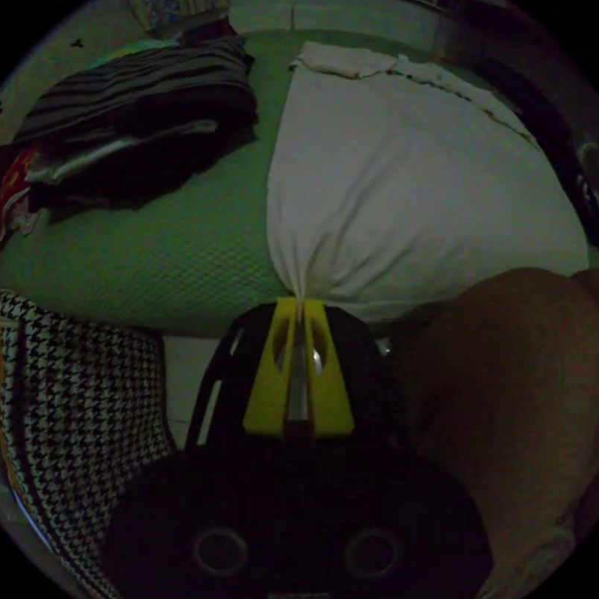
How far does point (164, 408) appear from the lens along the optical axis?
0.674 metres

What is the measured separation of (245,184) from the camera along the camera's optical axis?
23.1 centimetres

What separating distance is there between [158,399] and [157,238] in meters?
0.699

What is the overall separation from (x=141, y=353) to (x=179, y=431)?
1.212ft

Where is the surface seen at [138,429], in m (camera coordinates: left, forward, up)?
(0.534, 0.476, -0.414)

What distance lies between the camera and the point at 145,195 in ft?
0.700

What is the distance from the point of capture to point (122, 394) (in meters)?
0.454

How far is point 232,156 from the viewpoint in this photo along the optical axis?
23.8 cm

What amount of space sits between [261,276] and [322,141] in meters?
0.213

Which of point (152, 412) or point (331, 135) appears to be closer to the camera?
point (331, 135)

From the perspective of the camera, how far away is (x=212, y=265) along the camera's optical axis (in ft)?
0.727

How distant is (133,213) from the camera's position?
0.715 feet

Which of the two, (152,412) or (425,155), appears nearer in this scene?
(425,155)

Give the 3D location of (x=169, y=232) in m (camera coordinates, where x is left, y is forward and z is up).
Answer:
(0.156, 0.217, 0.083)

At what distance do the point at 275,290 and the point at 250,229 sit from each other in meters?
0.074

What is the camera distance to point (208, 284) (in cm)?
23.0

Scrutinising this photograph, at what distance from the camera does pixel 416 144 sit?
24.2 cm

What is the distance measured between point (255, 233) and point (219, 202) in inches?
2.58

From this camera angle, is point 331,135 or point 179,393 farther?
point 179,393

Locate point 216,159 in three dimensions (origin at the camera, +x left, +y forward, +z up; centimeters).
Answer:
(11.1, 23.3, 18.8)

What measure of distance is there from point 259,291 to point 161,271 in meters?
0.127
